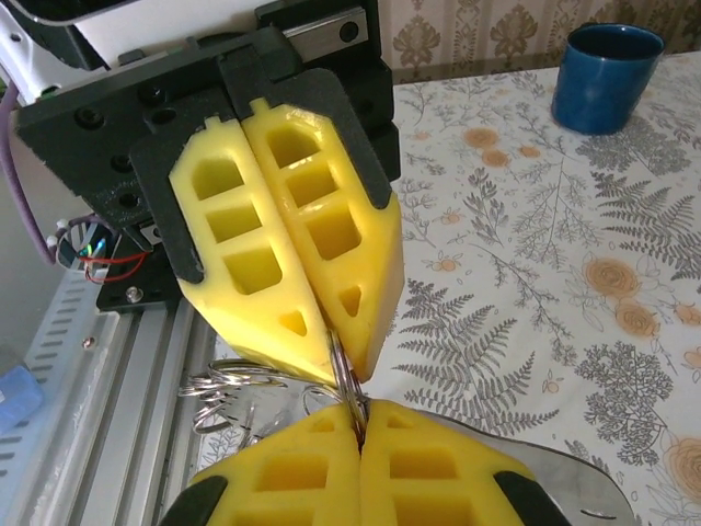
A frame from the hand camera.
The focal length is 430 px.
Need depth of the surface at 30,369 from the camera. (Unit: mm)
332 millimeters.
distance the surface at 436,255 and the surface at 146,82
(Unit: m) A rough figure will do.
I'd say 0.30 meters.
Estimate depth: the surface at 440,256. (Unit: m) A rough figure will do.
Maybe 0.37 meters.
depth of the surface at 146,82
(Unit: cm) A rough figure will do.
I'd estimate 10 centimeters.
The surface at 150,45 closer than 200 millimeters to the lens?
yes
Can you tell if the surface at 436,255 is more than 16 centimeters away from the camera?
yes
